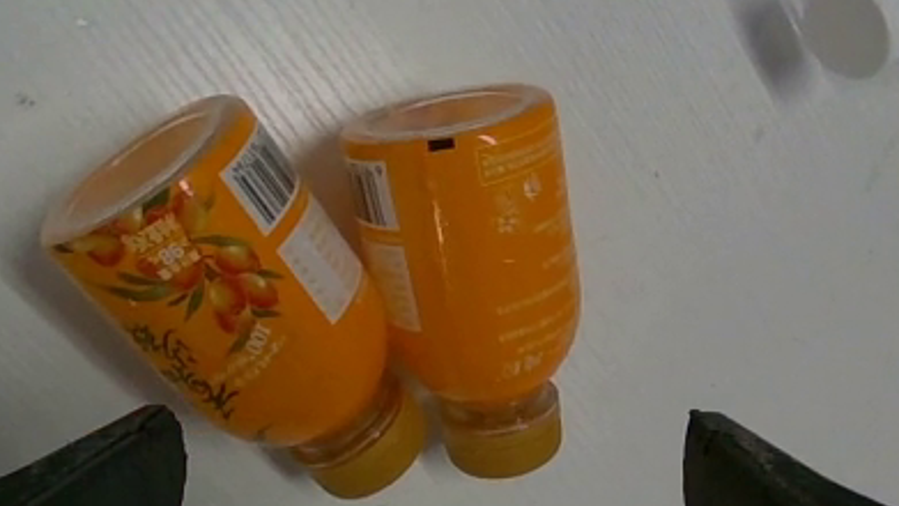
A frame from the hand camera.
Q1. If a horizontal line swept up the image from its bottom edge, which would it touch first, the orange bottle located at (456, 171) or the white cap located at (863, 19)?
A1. the orange bottle

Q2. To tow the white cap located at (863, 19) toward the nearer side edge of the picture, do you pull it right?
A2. yes

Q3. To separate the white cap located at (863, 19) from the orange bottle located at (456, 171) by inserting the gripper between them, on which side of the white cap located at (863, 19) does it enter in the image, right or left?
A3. left

